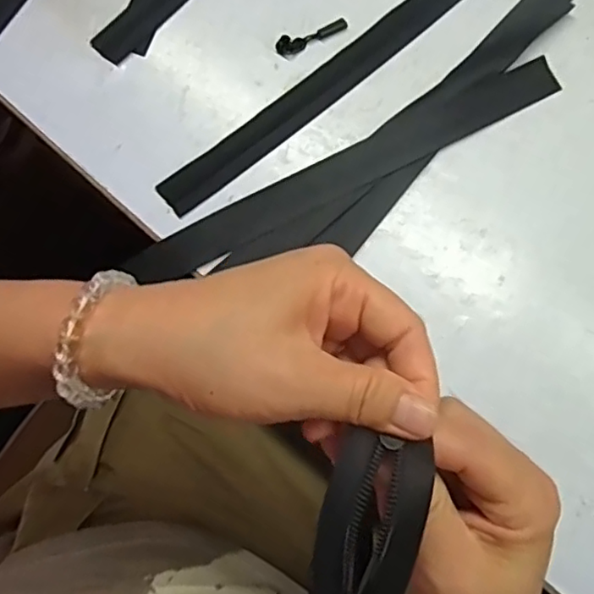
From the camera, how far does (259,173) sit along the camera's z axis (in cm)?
42.3

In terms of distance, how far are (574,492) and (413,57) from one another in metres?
0.319

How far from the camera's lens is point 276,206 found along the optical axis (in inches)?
16.41

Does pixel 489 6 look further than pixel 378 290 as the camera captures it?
Yes

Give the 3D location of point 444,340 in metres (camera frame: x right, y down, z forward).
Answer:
(0.101, 0.026, 0.405)

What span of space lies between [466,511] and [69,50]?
411 mm

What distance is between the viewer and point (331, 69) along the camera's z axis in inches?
16.96

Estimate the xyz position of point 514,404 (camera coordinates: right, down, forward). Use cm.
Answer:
(14.4, 6.7, 39.7)

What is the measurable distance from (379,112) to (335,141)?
0.041 meters

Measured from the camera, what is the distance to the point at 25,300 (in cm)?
23.5

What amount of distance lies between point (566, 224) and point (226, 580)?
1.063 feet

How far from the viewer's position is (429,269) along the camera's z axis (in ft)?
1.344

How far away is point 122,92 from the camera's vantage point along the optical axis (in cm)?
43.8

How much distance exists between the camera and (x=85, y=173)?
0.427 metres

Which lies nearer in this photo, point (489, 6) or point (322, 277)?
point (322, 277)

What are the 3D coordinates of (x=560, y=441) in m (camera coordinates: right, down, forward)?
(0.171, 0.089, 0.392)

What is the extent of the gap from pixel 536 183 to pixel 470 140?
0.187 feet

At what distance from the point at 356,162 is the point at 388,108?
2.03 inches

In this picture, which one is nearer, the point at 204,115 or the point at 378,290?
the point at 378,290

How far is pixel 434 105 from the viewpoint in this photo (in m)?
0.421

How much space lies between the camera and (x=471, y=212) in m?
0.413
